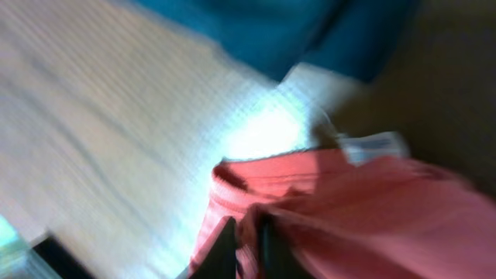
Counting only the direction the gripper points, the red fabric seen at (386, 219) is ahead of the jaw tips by 1.6 cm.
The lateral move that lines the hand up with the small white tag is 6.3 cm to the right.
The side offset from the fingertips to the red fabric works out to 6.4 cm to the right.
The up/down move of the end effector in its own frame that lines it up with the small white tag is 1.8 cm up.
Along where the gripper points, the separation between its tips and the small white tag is 3.5 cm.
